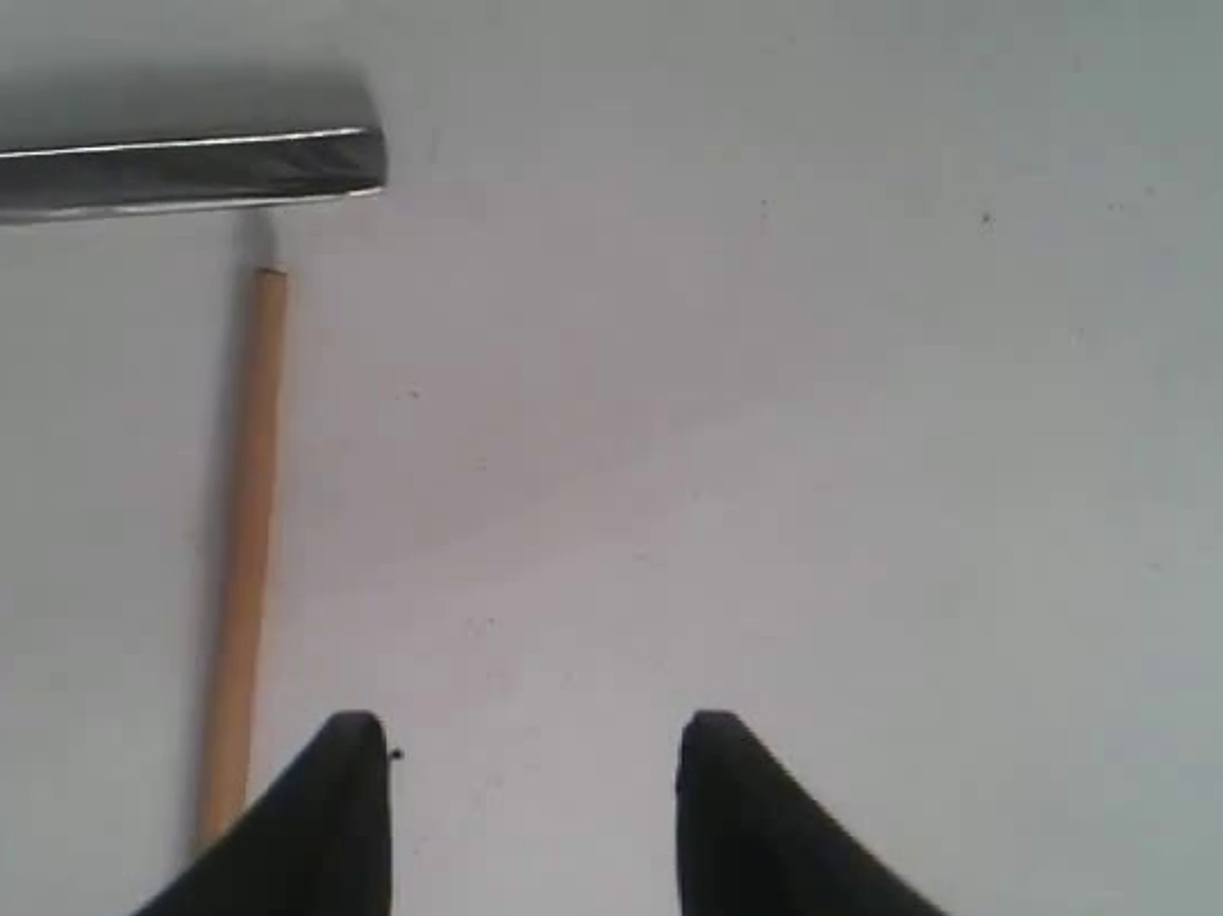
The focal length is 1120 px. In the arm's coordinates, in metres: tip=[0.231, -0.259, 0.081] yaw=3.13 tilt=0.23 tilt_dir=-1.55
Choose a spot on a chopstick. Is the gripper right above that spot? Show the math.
Chopstick: at (244, 546)
Spot straight below the gripper: (532, 650)
Gap right in the picture ~ -0.045 m
Gap up in the picture ~ 0.016 m
Picture right, in the arm's axes = (cos(yaw), sin(yaw)) = (cos(3.13), sin(3.13)) = (-1.000, 0.012)
Picture up, in the arm's axes = (-sin(yaw), cos(yaw)) = (-0.012, -1.000)
Move = gap right * picture right + gap up * picture up = -0.045 * (-1.000, 0.012) + 0.016 * (-0.012, -1.000) = (0.045, -0.017) m
Target = tip + move = (0.231, -0.259) + (0.045, -0.017) = (0.276, -0.276) m
Length of the move = sqrt(0.045**2 + (-0.017)**2) = 0.048 m
Lined up (within 0.02 m)? 0.048 >= 0.02, so no
